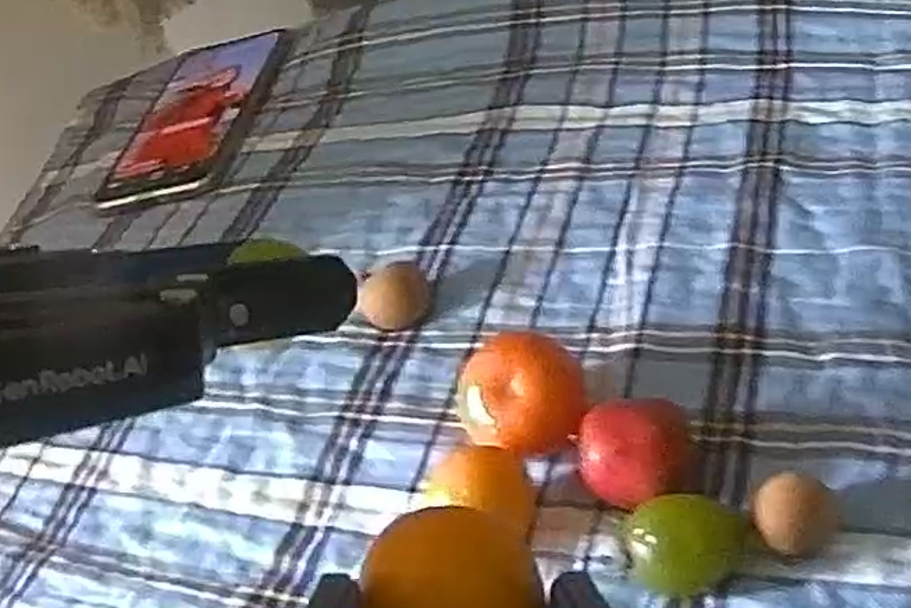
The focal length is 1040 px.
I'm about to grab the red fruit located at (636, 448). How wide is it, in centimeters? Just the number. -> 3.1
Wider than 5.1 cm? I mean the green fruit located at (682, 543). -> no
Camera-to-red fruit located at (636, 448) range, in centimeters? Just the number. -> 27.3
